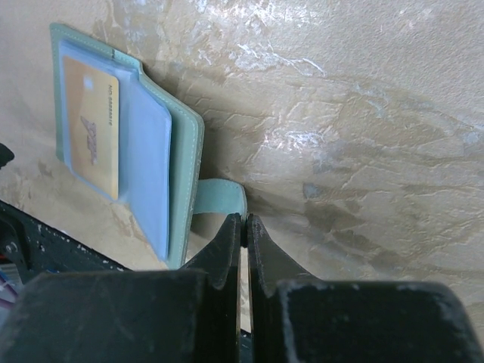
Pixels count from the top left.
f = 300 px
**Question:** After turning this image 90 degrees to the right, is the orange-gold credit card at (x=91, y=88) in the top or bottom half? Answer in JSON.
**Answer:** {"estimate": "top"}

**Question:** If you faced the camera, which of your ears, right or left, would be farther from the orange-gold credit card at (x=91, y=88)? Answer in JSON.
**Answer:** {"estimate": "left"}

